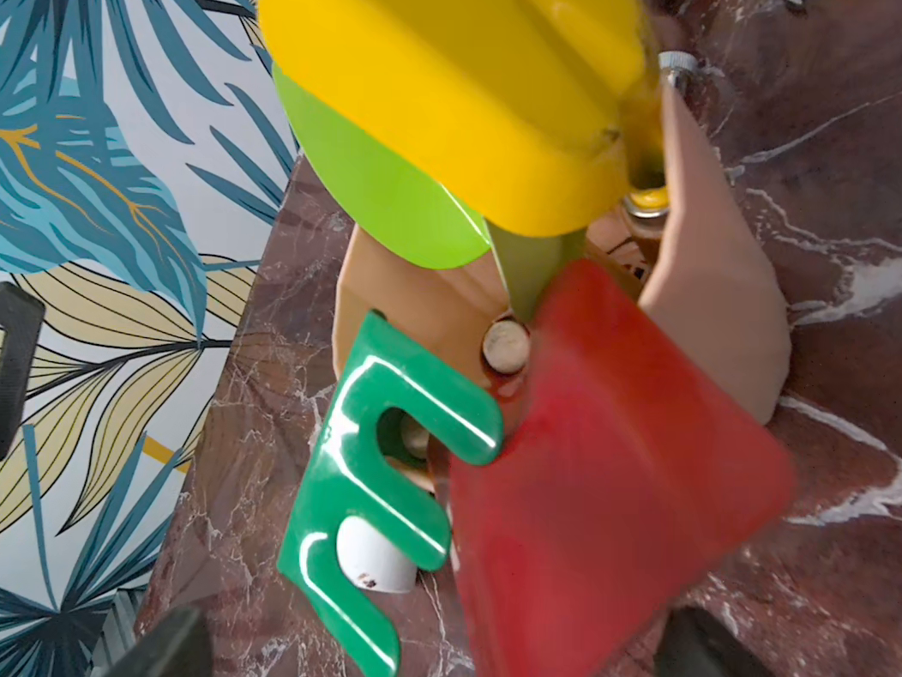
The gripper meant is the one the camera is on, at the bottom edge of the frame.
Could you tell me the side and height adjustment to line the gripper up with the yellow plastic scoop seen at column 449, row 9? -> right: 0.2 cm, up: 8.6 cm
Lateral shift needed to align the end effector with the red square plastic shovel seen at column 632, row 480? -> right: 3.0 cm
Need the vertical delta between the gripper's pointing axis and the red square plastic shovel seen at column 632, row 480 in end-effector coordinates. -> up: 2.5 cm
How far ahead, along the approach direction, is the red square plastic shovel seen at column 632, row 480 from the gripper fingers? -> 0.7 cm
